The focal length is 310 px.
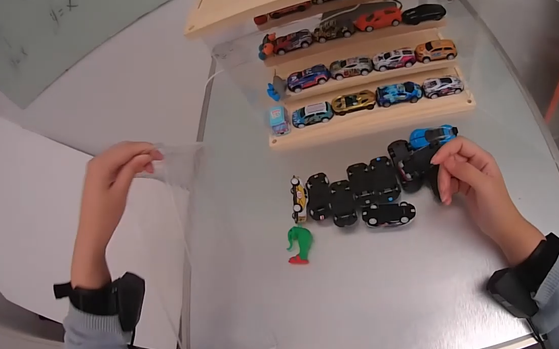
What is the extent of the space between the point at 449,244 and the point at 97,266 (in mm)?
408

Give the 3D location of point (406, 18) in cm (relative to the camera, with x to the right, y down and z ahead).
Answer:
(18.6, -23.7, 39.9)

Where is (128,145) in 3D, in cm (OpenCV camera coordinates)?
(-16.2, -3.0, 30.4)

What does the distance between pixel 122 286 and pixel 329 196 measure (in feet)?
0.930

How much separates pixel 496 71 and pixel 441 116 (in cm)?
14.7

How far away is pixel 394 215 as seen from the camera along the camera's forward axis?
357 mm

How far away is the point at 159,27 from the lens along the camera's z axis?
67.3 centimetres

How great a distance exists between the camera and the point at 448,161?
29.6 cm

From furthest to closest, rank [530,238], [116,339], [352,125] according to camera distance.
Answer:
[352,125] > [116,339] > [530,238]

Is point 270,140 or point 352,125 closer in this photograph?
point 352,125

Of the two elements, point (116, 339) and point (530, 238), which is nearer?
point (530, 238)

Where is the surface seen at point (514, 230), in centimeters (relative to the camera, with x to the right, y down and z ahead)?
(24.5, 6.2, 25.6)

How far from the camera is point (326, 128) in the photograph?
46.0 cm

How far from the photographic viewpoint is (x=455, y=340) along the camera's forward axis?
0.281m

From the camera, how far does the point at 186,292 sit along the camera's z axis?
0.448 metres

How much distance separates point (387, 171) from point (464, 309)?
20.5cm

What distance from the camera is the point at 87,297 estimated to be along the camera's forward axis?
27.4 cm

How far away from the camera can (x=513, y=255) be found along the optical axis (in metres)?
0.259

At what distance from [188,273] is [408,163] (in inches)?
14.21

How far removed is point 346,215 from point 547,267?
25.3 centimetres

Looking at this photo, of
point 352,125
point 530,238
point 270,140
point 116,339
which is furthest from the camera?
point 270,140

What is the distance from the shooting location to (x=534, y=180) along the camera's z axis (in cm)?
33.0
